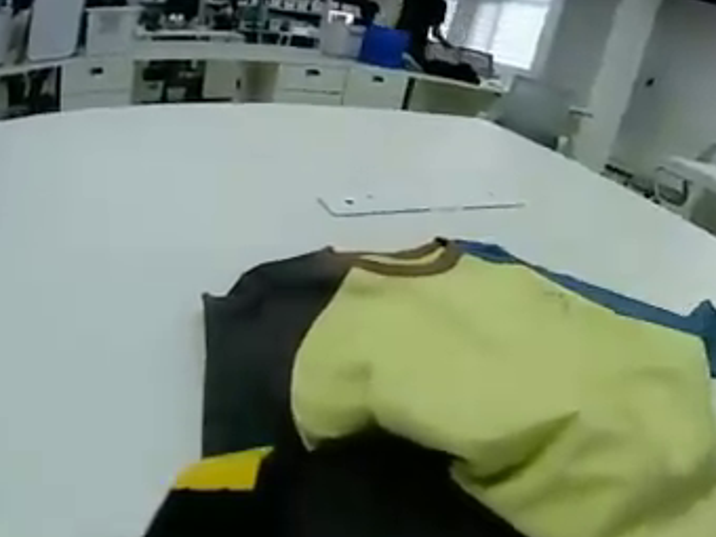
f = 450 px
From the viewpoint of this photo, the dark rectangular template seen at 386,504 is 190mm away.
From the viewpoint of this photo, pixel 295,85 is 2213mm away.
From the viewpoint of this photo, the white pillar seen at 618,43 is 3313mm away.
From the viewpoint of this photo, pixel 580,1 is 3446mm away.
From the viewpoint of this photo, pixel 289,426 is 223mm away.
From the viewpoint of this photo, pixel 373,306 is 324mm away.
